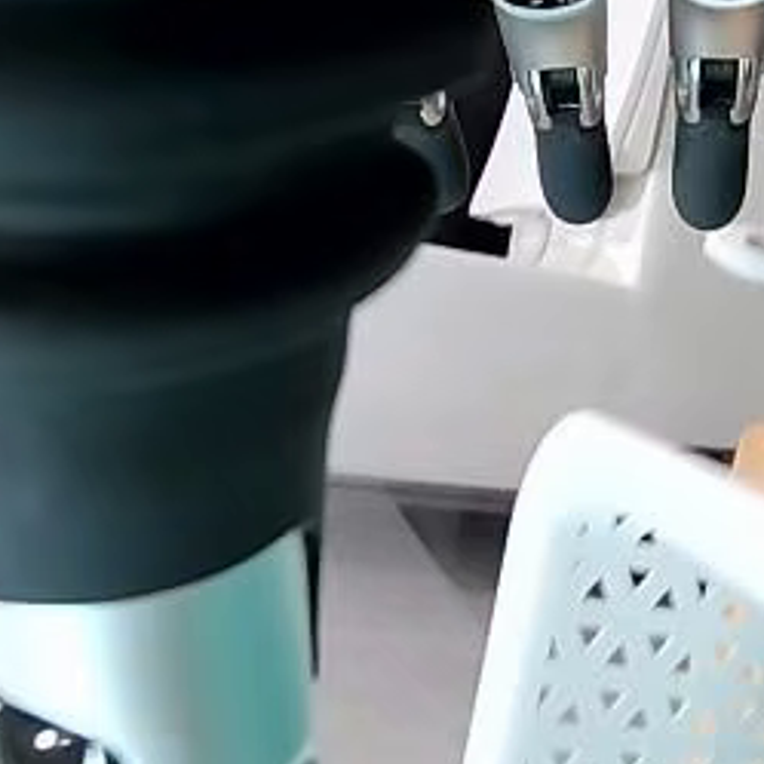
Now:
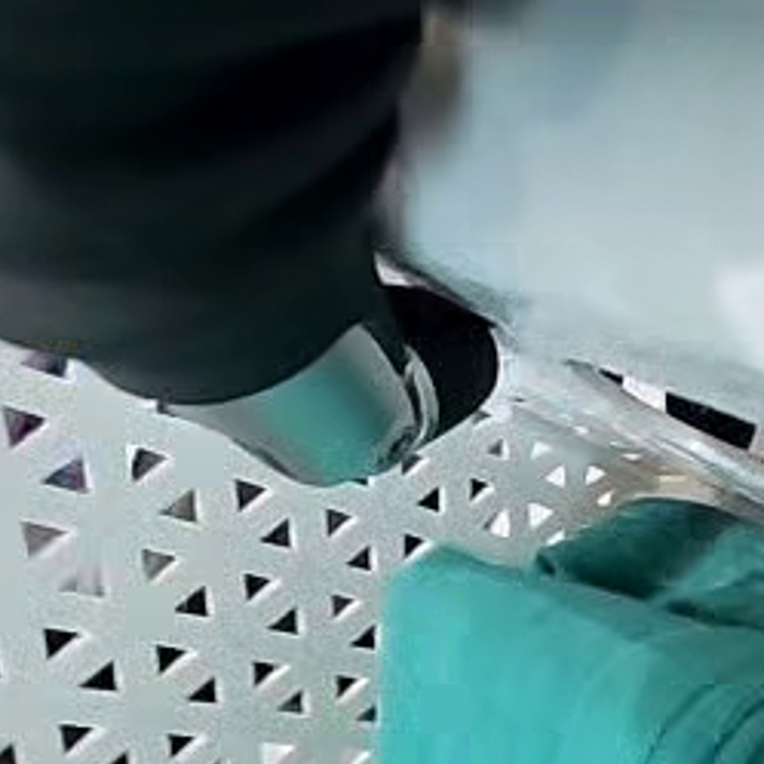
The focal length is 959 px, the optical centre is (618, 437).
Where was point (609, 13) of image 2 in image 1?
moved
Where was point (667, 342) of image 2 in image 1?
moved
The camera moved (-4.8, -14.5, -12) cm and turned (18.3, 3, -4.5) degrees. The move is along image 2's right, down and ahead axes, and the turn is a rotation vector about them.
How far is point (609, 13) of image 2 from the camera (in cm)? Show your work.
Same point in image 1: it moved, so can't triangulate
Depth by eye ≈ 6.9 cm
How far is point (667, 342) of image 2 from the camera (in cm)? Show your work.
Same point in image 1: it moved, so can't triangulate
Depth by eye ≈ 7.6 cm
